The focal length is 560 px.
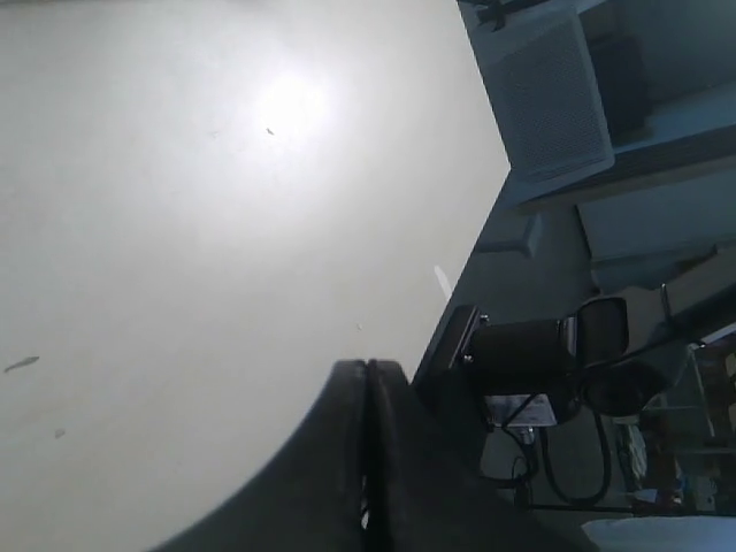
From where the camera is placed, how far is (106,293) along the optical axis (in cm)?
26.0

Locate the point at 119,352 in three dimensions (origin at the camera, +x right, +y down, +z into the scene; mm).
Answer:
(-113, 47, 260)

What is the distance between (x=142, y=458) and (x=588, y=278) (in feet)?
16.089

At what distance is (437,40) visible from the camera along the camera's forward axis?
0.708 metres

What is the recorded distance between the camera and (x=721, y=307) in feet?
1.432

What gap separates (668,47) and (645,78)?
0.602 feet

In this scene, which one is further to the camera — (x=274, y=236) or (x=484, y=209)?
(x=484, y=209)

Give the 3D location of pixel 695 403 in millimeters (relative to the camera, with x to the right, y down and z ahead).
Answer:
(2357, 1097, 4100)

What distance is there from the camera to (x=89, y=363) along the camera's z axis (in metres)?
0.247

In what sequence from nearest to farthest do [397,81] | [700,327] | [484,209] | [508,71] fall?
[700,327]
[397,81]
[484,209]
[508,71]

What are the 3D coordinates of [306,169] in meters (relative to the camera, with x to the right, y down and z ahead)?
(-0.044, -0.059, 0.414)

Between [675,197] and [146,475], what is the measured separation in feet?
15.542

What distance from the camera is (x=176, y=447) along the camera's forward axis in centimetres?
27.6

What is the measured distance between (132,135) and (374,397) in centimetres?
24.0

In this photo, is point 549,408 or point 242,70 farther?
point 549,408

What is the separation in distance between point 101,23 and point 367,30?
0.305 m

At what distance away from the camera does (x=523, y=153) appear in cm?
171.4

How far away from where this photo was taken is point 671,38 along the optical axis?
2990 millimetres

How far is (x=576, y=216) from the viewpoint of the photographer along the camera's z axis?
472.7 centimetres

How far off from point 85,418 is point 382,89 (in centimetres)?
40.4

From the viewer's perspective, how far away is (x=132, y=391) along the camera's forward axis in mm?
262

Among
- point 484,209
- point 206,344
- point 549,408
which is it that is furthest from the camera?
point 484,209

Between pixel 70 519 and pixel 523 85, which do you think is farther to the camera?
pixel 523 85
